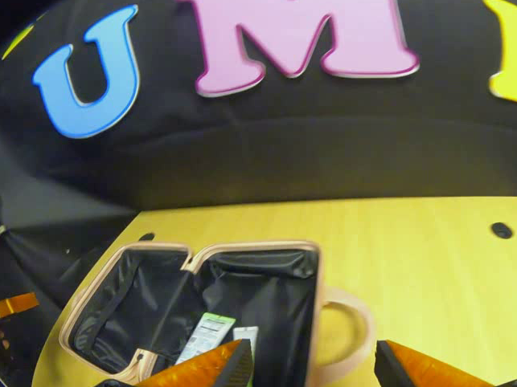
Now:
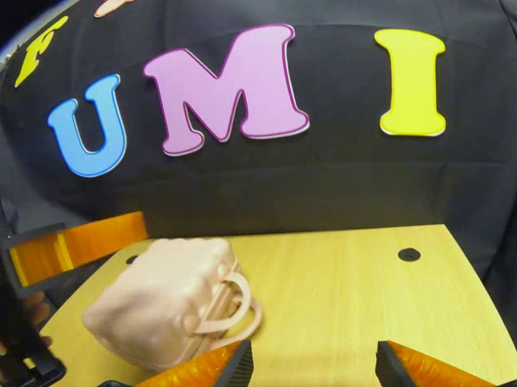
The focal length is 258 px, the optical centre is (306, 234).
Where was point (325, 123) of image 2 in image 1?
[433, 70]
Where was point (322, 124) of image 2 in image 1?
[430, 70]
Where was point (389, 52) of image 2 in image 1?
[499, 16]
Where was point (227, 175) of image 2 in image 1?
[292, 123]
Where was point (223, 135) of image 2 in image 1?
[295, 68]
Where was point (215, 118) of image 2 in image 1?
[286, 45]
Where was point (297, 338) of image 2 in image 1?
[418, 343]
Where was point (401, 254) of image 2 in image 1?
[493, 229]
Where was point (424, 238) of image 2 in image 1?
[507, 211]
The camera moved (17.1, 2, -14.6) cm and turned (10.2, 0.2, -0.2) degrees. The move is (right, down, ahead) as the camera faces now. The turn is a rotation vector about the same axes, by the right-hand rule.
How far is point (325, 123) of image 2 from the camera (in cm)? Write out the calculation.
In image 1: (433, 70)
Lens distortion: too large to triangulate
Depth by eye: about 50.4 cm
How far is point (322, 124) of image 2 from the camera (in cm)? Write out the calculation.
In image 1: (430, 70)
Lens distortion: too large to triangulate
Depth by eye: about 50.5 cm
